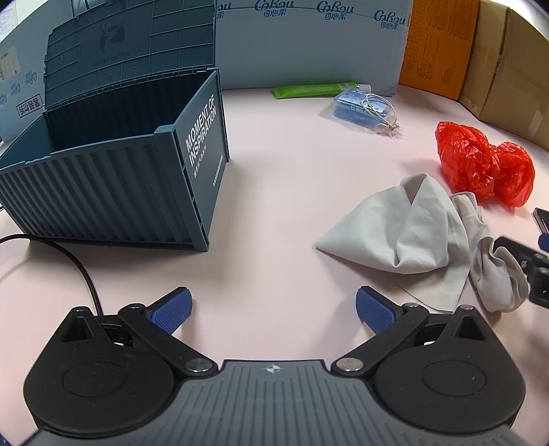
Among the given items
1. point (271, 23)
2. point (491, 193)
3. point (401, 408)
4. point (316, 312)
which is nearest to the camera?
point (401, 408)

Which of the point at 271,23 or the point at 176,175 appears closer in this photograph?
the point at 176,175

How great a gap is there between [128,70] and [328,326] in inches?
9.93

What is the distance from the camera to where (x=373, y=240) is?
153 millimetres

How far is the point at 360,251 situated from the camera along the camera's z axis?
15.2 centimetres

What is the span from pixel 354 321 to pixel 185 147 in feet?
0.448

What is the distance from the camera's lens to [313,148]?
0.250 meters

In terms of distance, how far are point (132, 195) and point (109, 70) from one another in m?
0.143

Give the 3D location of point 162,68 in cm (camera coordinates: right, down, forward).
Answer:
(-9.2, -13.4, 16.7)

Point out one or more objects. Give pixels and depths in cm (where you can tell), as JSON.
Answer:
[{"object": "red plastic bag", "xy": [480, 165], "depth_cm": 18.3}, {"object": "crumpled grey cloth", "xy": [421, 237], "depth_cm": 14.6}, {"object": "blue carton wall", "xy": [308, 45], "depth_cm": 29.9}, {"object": "dark blue container-style storage box", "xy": [113, 192], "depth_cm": 13.0}, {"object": "white cord", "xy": [393, 122]}, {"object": "green tube", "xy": [315, 90], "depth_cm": 33.2}]

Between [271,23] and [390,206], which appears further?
[271,23]

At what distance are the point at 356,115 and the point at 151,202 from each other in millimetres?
258

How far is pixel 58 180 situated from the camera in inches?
4.74

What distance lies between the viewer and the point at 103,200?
0.136 m

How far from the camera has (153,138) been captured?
0.104m

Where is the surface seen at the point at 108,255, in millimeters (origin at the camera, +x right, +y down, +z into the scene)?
(-127, 19, 168)

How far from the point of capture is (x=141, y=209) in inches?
5.56

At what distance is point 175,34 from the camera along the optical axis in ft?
0.503
